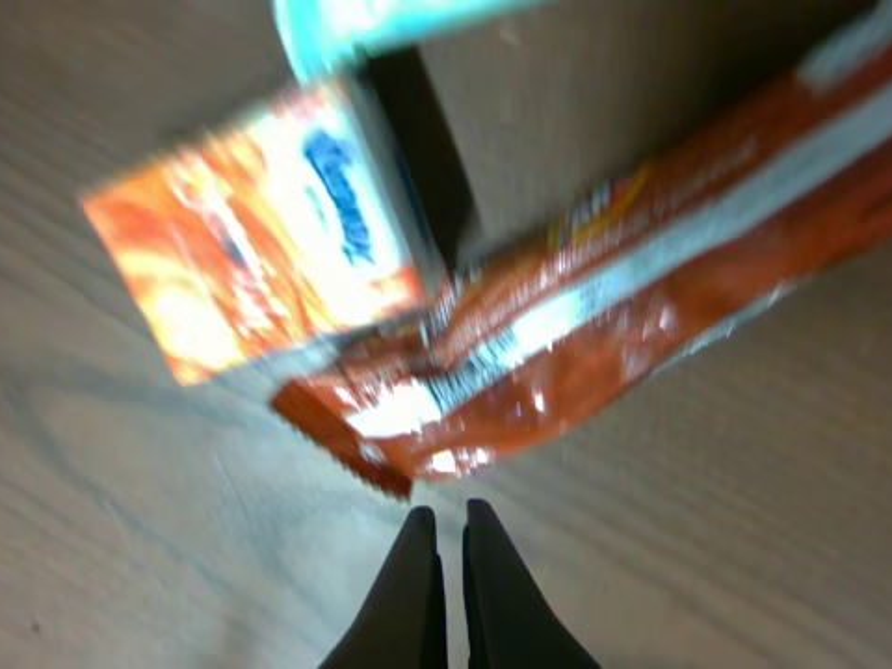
Determine the left-right offset of the packet at (818,168) from the fingertips. Answer in meters. Number only. Count right as positive. 0.083
how much up/down does the arm need to go, in the gripper's own frame, to face the packet at (818,168) straight on
Answer in meters. Number only. Use signs: + is down. -0.050
how far till the fingertips are even with the packet at (818,168)
Answer in meters. Number only. 0.062
